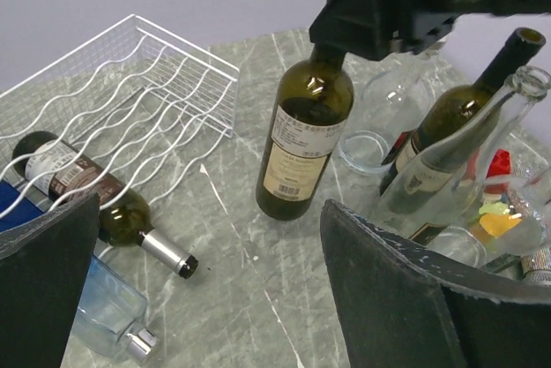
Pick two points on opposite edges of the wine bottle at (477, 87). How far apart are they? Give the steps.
Actual span: about 24.1 cm
Endpoints: (390, 165), (540, 33)
Span in pixels = sqrt((540 - 390)^2 + (165 - 33)^2) = 200 px
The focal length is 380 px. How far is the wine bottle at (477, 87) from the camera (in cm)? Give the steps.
Distance from the camera = focal length * actual span / span in pixels = 380 * 24.1 / 200 = 45.8 cm
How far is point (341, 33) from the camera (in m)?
0.293
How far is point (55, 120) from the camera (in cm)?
64.0
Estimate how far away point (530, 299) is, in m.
0.052
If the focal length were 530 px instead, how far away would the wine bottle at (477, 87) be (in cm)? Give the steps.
Distance from the camera = focal length * actual span / span in pixels = 530 * 24.1 / 200 = 63.9 cm
